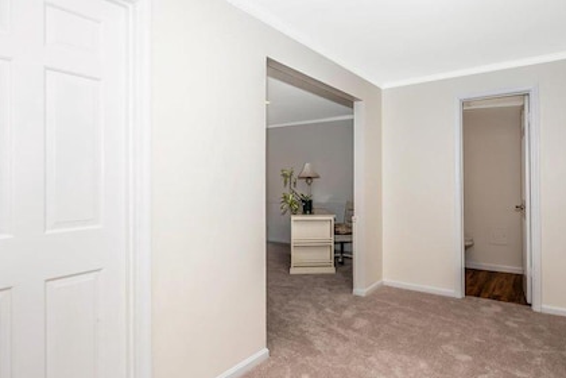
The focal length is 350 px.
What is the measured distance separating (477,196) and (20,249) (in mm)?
5073

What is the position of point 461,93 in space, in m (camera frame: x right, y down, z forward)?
(1.90, -1.00, 3.49)

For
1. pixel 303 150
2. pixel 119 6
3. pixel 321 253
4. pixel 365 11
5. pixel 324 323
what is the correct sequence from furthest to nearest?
pixel 303 150, pixel 321 253, pixel 324 323, pixel 365 11, pixel 119 6

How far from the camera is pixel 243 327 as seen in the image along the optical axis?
2.30 m

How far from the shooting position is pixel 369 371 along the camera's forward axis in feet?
7.28

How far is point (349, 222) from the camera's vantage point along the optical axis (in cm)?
584

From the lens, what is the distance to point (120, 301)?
1.75m

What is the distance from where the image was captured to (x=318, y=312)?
3296 millimetres

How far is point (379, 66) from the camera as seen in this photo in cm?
348

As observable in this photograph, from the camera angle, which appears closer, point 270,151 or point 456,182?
point 456,182

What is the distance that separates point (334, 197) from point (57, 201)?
17.5ft

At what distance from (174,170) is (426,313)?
8.55 ft

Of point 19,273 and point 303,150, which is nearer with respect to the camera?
point 19,273

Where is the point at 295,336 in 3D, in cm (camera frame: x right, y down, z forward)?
(12, 116, 279)

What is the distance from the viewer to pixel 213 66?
2046mm

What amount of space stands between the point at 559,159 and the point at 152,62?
345 cm

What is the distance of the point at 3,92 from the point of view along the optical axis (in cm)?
140

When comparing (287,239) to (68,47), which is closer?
(68,47)

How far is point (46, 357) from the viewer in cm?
154

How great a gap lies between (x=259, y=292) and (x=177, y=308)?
0.67 metres

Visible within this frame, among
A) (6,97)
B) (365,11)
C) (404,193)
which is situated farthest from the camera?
(404,193)

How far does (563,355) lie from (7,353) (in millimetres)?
3177

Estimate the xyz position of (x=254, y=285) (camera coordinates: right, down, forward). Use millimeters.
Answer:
(-180, 646, 2391)
